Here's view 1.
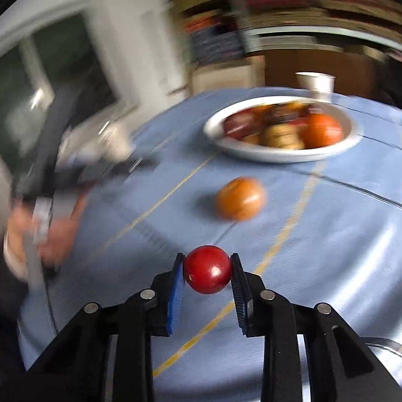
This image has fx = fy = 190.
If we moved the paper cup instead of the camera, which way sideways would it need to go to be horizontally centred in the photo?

Left.

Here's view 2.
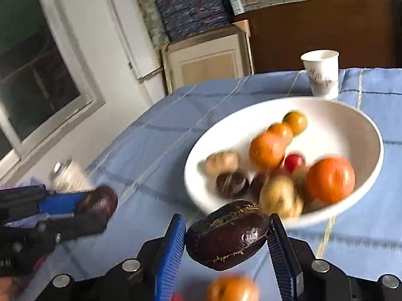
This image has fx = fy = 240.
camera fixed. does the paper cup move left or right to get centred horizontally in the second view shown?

Left.

